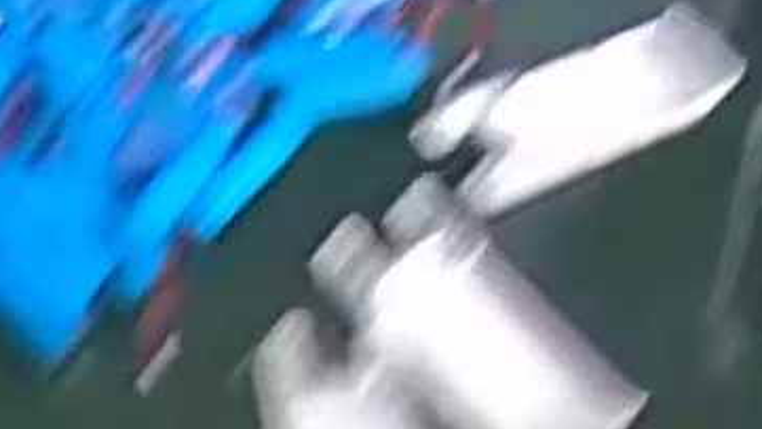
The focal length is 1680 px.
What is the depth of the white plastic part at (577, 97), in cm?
57.3
